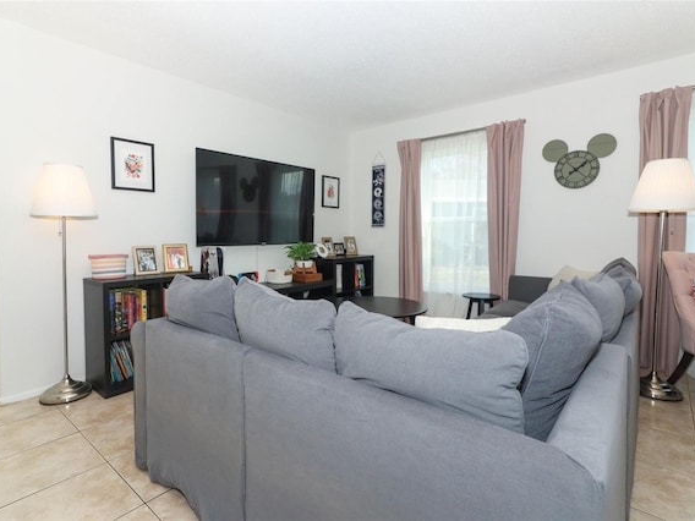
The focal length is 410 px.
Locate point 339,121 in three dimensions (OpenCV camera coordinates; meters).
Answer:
(-0.09, -1.58, 4.62)

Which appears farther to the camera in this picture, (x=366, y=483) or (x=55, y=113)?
(x=55, y=113)

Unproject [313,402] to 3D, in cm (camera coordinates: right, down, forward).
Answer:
(-9, 38, 109)

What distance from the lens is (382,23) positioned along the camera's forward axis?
2479 millimetres

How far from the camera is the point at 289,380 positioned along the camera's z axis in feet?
3.81

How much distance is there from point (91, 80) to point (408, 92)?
2497 mm

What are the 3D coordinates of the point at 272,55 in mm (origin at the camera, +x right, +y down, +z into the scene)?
(-542, -1479, 2922)

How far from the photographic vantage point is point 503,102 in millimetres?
3844

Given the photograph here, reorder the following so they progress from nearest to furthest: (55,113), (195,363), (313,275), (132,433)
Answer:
(195,363)
(132,433)
(55,113)
(313,275)

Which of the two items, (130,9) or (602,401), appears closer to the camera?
(602,401)

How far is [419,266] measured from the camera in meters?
4.42

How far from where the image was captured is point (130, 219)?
3.07 m

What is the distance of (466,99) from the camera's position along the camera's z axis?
12.7 ft

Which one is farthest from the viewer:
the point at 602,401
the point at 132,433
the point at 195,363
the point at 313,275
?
the point at 313,275

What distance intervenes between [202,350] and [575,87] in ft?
12.0

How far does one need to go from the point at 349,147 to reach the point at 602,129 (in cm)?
273

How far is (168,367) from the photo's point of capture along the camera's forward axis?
159 cm

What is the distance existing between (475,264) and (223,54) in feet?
9.53

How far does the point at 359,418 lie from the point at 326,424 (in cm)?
12

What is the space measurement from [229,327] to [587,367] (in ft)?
3.93

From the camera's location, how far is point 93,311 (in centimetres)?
273

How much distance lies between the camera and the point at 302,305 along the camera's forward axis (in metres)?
1.32
